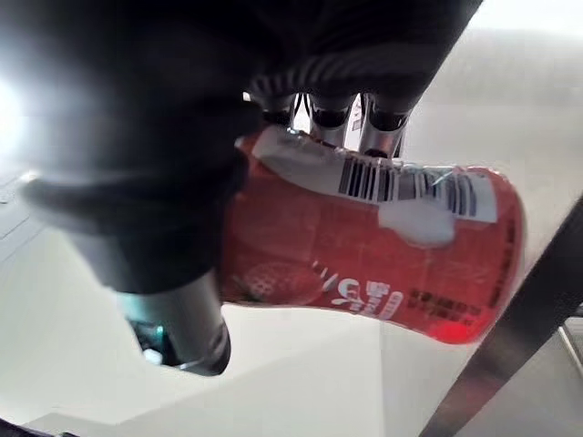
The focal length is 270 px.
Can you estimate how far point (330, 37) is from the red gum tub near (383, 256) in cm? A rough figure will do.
6 cm.
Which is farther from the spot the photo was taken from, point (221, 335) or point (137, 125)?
Point (221, 335).
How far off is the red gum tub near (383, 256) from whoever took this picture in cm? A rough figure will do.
8 cm.
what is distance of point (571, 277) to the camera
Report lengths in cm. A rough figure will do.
16 cm.
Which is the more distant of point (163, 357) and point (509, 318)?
Point (509, 318).
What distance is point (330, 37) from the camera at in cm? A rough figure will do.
6 cm.
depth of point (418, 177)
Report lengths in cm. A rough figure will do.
9 cm.
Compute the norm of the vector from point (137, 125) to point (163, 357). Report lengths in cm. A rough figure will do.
6 cm.
